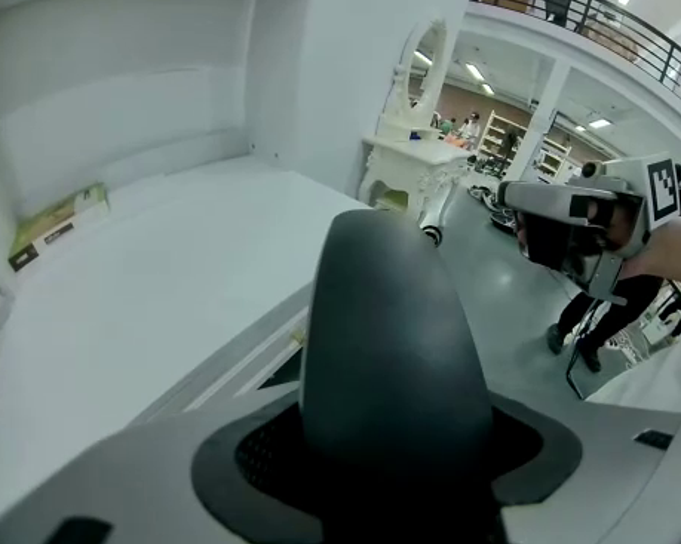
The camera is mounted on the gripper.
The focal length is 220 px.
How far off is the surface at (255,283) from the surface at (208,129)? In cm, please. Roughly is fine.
58 cm

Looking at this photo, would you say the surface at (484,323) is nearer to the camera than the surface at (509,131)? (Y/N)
Y

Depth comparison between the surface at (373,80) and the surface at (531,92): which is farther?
The surface at (531,92)

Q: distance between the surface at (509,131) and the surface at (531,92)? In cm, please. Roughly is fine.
102 cm

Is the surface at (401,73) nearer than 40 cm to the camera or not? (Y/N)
N

